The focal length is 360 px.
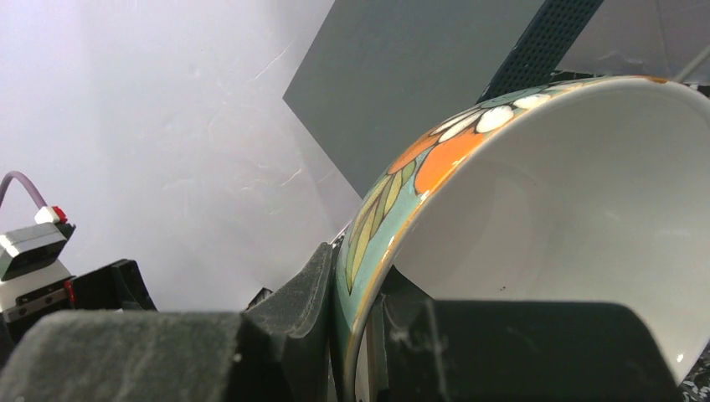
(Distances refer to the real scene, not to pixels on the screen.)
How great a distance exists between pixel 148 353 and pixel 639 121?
5.77 inches

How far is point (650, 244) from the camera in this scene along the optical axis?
150mm

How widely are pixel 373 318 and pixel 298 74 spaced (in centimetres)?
57.2

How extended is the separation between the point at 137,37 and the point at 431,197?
0.687m

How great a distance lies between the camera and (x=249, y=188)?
0.763 metres

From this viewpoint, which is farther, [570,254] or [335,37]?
[335,37]

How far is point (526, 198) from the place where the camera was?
166 millimetres

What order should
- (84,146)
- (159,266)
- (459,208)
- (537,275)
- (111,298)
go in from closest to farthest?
1. (459,208)
2. (537,275)
3. (111,298)
4. (84,146)
5. (159,266)

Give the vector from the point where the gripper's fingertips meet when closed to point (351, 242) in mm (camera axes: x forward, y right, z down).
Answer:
(-45, 1, -8)

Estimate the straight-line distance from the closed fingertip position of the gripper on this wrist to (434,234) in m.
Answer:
0.041

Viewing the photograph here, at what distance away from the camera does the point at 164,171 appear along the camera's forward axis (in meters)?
0.695

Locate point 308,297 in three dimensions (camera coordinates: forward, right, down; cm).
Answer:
(8.8, -1.1, 2.2)

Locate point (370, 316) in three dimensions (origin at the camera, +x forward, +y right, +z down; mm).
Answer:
(86, 4, 26)

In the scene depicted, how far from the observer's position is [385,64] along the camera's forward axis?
1.193 feet

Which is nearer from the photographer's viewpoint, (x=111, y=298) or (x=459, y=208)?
(x=459, y=208)

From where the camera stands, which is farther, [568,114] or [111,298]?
[111,298]

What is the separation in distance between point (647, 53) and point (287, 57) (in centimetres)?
55.0

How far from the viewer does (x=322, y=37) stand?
56.0 cm

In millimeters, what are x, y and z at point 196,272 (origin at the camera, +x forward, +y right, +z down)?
(813, -359, 153)

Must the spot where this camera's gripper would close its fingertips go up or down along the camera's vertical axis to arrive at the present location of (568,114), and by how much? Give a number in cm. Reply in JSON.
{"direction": "up", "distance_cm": 5.1}

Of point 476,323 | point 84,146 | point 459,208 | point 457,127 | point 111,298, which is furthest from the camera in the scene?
point 84,146

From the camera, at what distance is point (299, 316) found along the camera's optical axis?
0.075 meters

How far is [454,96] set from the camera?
10.27 inches

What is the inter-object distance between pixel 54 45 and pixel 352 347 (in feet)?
2.381

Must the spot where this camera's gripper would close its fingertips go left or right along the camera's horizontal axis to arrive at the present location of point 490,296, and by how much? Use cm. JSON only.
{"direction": "right", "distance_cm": 7.1}

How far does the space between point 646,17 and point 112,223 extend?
0.912 metres

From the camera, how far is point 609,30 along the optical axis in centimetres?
48.1
